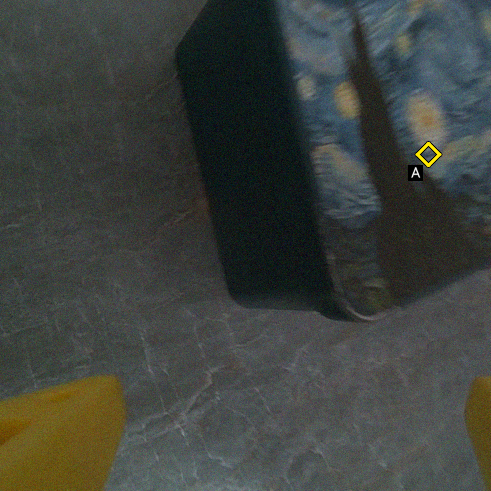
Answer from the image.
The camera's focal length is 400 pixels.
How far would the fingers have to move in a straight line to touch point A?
~0.099 m.

